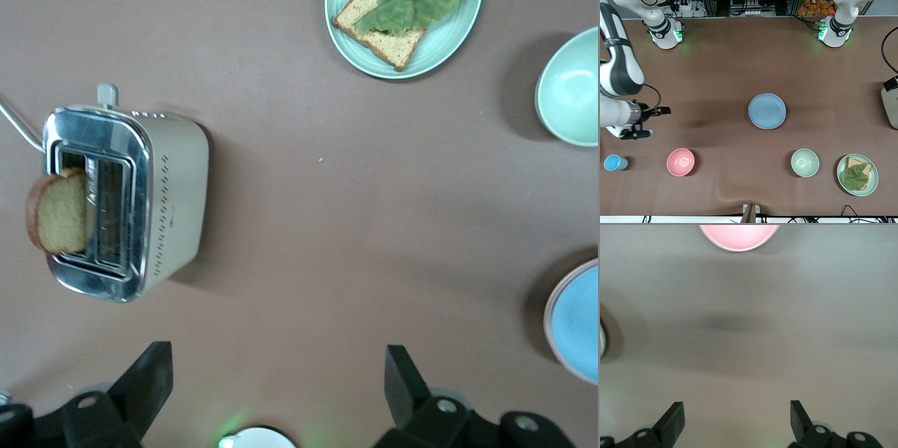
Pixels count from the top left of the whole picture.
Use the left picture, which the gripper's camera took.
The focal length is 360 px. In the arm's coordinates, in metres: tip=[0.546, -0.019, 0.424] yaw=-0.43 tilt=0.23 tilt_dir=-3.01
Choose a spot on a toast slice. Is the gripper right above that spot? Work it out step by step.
Toast slice: at (56, 213)
Going straight down, the gripper lands at: (347, 211)
Error right in the picture ≈ -0.335 m
Error up in the picture ≈ 0.027 m
Picture right, in the arm's axes = (cos(yaw), sin(yaw)) = (cos(-0.43), sin(-0.43)) = (0.909, -0.417)
Picture up, in the arm's axes = (-sin(yaw), cos(yaw)) = (0.417, 0.909)
Move = error right × picture right + error up × picture up = -0.335 × (0.909, -0.417) + 0.027 × (0.417, 0.909) = (-0.293, 0.164) m
Goal = tip + move = (0.546, -0.019) + (-0.293, 0.164) = (0.253, 0.145) m
Length of the move = √((-0.293)² + 0.164²) = 0.336 m
Lined up (within 0.02 m)? 0.336 ≥ 0.02, so no
